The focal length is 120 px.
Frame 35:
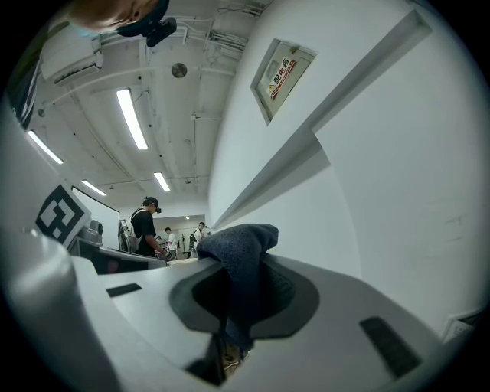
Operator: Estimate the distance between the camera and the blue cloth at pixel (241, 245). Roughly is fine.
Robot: about 0.1 m
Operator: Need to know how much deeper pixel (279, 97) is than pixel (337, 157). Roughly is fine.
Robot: about 0.2 m
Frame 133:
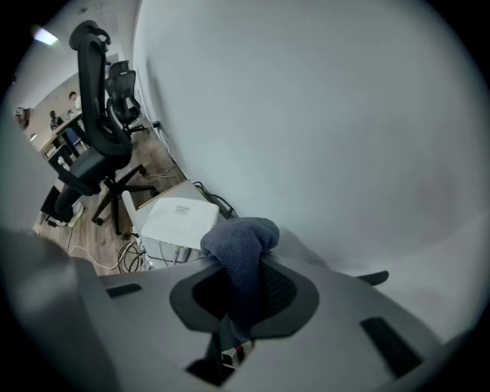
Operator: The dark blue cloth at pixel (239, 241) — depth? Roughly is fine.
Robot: about 0.1 m
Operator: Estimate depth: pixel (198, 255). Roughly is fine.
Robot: about 0.2 m
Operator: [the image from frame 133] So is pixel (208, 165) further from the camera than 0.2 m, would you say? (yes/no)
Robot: yes
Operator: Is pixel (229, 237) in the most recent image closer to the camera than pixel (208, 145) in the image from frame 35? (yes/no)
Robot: yes
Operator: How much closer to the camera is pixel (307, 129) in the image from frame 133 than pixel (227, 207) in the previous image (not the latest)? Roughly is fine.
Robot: 1.6 m
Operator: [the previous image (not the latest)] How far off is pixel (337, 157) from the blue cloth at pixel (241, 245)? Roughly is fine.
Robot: about 0.5 m
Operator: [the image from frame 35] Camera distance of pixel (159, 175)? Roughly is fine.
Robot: about 2.9 m
